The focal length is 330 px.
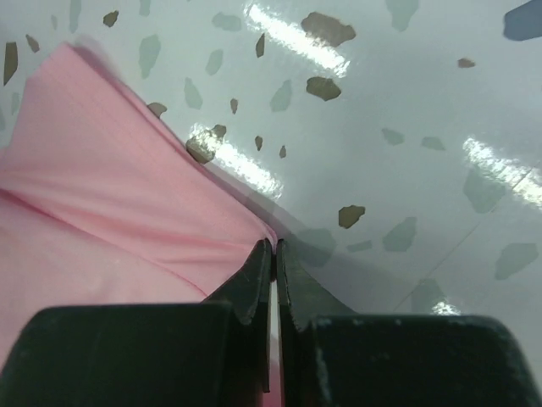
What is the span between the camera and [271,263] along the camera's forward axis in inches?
4.87

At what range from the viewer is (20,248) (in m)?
0.21

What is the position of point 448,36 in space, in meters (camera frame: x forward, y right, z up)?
(0.111, 0.057, 0.058)

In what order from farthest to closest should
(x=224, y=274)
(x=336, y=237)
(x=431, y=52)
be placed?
(x=224, y=274), (x=336, y=237), (x=431, y=52)

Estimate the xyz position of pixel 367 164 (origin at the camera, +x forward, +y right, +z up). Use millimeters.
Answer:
(130, 35, 17)

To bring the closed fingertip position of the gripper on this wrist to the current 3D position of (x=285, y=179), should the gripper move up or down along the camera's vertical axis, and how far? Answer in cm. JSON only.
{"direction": "up", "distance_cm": 3.1}

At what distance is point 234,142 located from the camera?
0.489ft

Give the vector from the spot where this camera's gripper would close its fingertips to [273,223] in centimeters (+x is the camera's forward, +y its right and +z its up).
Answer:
(0.2, 0.0, 1.1)

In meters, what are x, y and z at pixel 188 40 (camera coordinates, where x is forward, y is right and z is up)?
(0.145, -0.039, 0.074)

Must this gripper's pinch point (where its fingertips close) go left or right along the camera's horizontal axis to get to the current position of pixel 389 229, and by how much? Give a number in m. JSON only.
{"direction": "right", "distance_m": 0.046}

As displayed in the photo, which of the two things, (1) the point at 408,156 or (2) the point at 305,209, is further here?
(2) the point at 305,209

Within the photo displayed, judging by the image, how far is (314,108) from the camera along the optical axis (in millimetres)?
133

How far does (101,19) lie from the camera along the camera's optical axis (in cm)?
15.9

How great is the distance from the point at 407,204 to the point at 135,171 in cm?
12.9

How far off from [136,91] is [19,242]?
5.21 inches

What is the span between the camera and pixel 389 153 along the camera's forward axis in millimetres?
126

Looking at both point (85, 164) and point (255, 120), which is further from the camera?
point (85, 164)

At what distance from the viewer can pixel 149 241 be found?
0.18 metres

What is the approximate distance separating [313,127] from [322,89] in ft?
0.05

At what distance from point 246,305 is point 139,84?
0.13m

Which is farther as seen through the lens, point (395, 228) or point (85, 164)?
point (85, 164)

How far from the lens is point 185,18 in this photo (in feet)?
0.47

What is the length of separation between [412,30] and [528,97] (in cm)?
4.4

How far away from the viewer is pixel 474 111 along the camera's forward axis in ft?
0.37

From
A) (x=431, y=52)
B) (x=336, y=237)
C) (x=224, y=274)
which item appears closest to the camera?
(x=431, y=52)

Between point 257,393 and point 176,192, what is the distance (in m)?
0.11

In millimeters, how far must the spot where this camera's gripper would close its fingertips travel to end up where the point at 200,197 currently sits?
44
